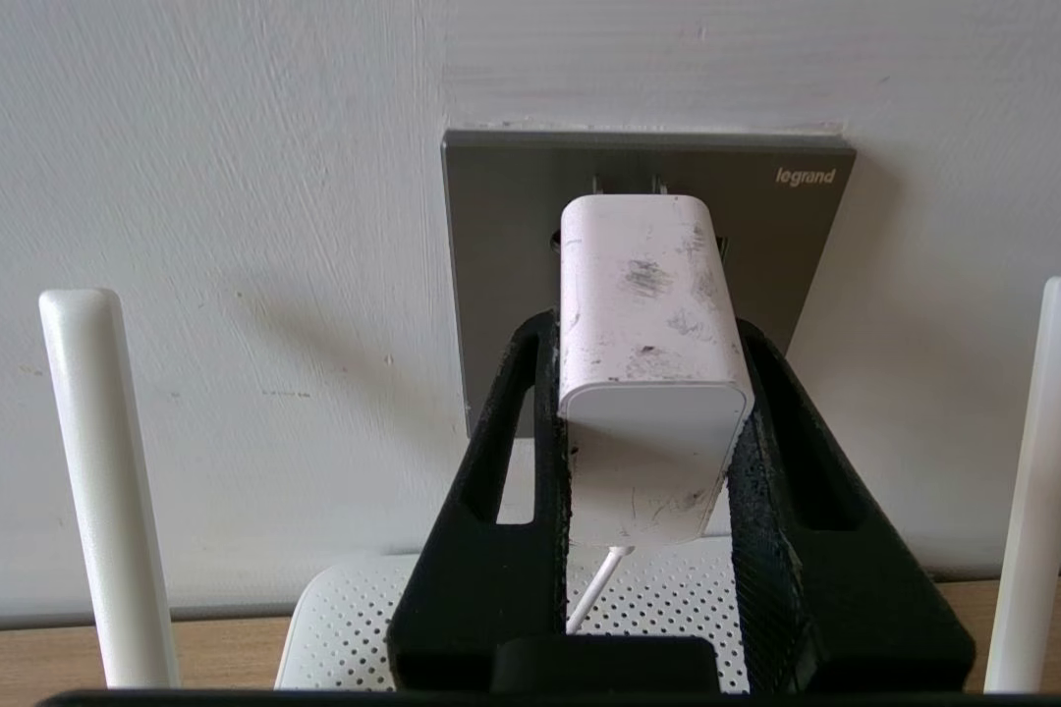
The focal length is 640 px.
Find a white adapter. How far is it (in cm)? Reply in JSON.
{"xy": [643, 294], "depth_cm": 10.7}
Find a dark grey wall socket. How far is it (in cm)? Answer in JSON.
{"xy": [800, 237], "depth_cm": 14.8}
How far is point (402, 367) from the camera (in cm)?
17.5
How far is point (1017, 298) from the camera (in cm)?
17.7
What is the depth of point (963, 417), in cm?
20.8
